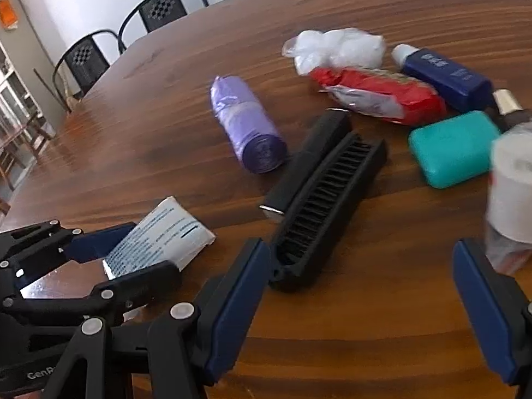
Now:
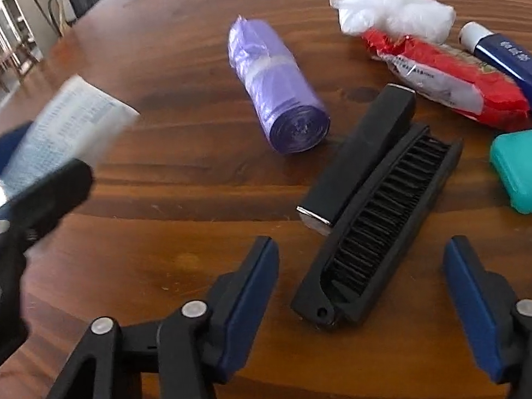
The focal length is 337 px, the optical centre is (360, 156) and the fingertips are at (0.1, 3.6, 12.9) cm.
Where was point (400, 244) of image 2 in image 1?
[331, 221]
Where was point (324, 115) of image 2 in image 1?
[280, 140]
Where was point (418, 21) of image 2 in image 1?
[352, 54]
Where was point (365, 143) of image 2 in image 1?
[309, 155]
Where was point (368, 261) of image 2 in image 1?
[309, 236]
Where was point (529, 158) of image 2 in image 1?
[438, 142]
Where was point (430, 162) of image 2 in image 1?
[356, 160]
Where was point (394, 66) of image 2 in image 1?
[334, 94]
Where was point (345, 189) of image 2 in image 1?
[293, 188]
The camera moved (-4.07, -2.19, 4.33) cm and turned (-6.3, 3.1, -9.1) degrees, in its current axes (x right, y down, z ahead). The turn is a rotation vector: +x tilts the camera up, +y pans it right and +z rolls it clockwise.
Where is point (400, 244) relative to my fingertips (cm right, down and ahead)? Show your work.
Same point in image 1: (331, 221)
Lens distortion: small
Without the rotation = (331, 221) rotated by (6.3, -3.1, 9.1) degrees = (306, 177)
Parallax in x = 306 − 400 = -94 px
Pixels from centre = 306 − 360 = -54 px
Depth = (focal length × move right − pixels from centre × move ahead) ÷ parallax = (337 × (-4.07) − (-54) × 4.33) ÷ (-94) = (-1371.59 − (-233.82)) ÷ (-94) = -1137.77 ÷ (-94) = 12.1 cm
Right of the camera = (x − centre x) × depth ÷ focal length = (400 − 360) × 12.1 ÷ 337 = 1.4 cm
Down from the camera = (y − centre y) × depth ÷ focal length = (244 − 156) × 12.1 ÷ 337 = 3.2 cm
Offset = (right, down, depth) − fingertips = (1.4, 3.2, 12.1) − (0.1, 3.6, 12.9) = (1.3, -0.4, -0.8) cm
Between the fingers? yes
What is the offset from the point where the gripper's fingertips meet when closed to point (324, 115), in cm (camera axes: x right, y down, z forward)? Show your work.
Same point in image 1: (280, 140)
Lens distortion: small
Without the rotation = (280, 140) rotated by (6.3, -3.1, 9.1) degrees = (266, 88)
Parallax in x = 266 − 324 = -58 px
Pixels from centre = 266 − 360 = -94 px
Depth = (focal length × move right − pixels from centre × move ahead) ÷ parallax = (337 × (-4.07) − (-94) × 4.33) ÷ (-58) = (-1371.59 − (-407.02)) ÷ (-58) = -964.57 ÷ (-58) = 16.6 cm
Right of the camera = (x − centre x) × depth ÷ focal length = (324 − 360) × 16.6 ÷ 337 = -1.8 cm
Down from the camera = (y − centre y) × depth ÷ focal length = (115 − 156) × 16.6 ÷ 337 = -2.0 cm
Offset = (right, down, depth) − fingertips = (-1.8, -2.0, 16.6) − (0.1, 3.6, 12.9) = (-1.9, -5.6, 3.7) cm
Between the fingers? no
